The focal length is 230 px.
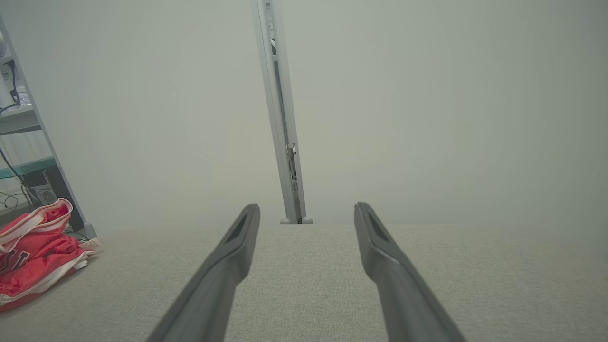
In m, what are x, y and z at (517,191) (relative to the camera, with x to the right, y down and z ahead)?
(0.592, 0.004, 0.632)

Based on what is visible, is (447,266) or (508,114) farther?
(508,114)

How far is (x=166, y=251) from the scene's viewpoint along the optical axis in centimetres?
45.1

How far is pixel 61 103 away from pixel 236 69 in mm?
733

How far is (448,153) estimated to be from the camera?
2.102 ft

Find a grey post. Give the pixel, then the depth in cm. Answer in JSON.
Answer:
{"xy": [282, 142], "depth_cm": 73.5}

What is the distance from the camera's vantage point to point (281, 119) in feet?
2.365

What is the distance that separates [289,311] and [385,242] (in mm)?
242

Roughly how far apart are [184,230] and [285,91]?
46.4cm

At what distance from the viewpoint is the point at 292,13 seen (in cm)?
60.5

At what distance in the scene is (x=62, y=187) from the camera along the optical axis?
4.855ft

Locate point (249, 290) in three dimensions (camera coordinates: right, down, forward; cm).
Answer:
(-7.4, 13.8, 32.2)

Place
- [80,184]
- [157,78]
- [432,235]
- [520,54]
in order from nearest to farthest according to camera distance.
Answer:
[432,235] → [520,54] → [157,78] → [80,184]

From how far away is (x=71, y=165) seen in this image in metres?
0.938

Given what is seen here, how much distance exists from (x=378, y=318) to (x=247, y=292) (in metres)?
0.171

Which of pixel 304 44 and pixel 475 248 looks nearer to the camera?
pixel 475 248

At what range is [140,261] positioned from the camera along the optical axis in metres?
0.427

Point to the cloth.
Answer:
(33, 256)

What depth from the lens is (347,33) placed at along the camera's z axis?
1.956 feet
